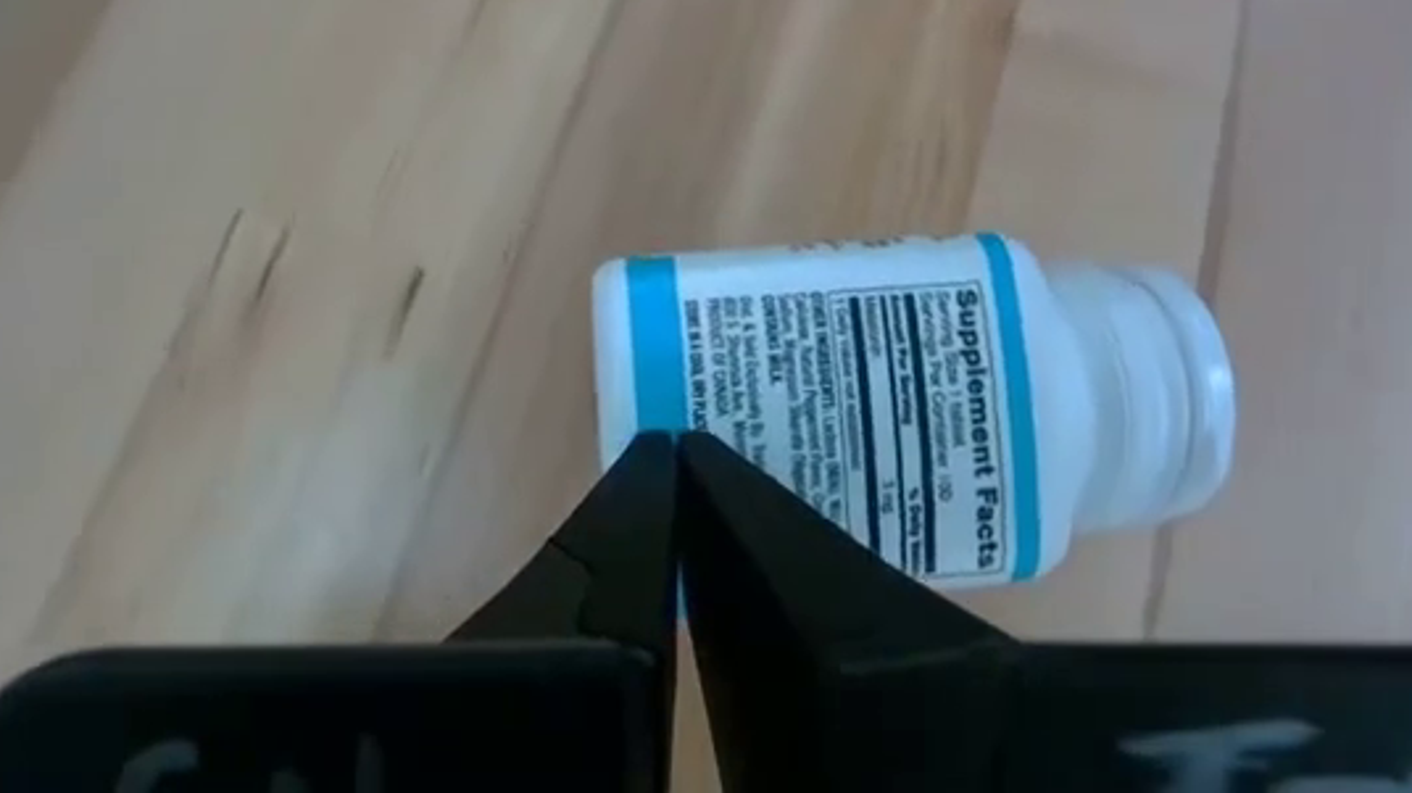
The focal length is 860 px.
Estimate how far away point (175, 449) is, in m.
0.138
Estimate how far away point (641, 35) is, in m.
0.154
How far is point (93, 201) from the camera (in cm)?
14.8
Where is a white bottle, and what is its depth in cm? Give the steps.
Position in the image: (976, 396)
Edges: (602, 425), (1233, 401)
Apparent span = sqrt((1233 - 602)^2 + (425 - 401)^2) = 631 px
True span ≈ 7.9 cm
Depth = focal length * true span / apparent span = 860 * 7.9 / 631 = 10.8 cm
